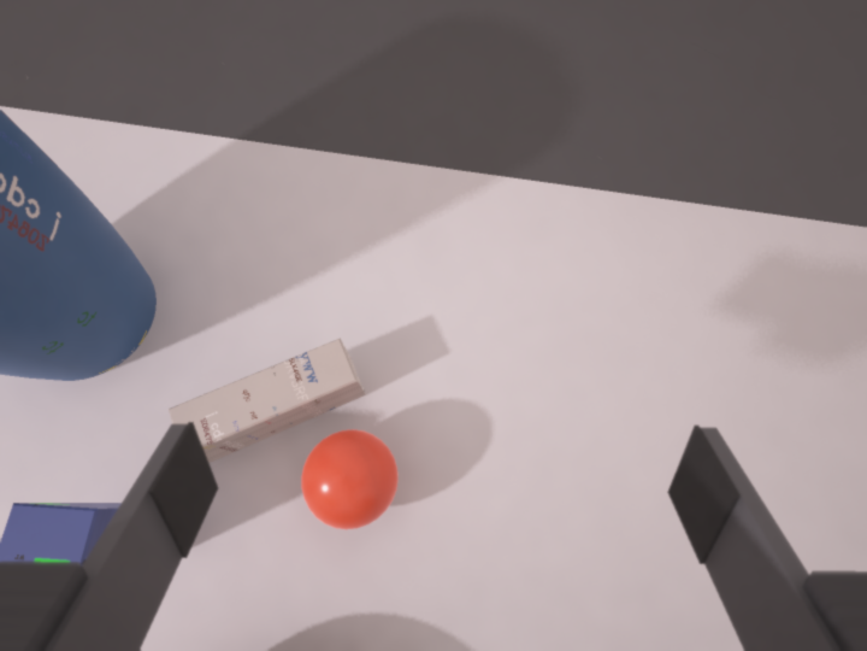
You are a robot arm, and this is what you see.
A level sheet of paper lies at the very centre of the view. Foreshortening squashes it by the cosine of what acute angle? Around 20 deg.
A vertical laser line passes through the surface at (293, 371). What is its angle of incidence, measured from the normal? Around 0 deg.
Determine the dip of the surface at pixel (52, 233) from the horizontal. Around 88 deg.
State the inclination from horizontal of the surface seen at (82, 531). Around 1 deg.
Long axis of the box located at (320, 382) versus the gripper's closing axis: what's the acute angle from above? Around 25 deg.
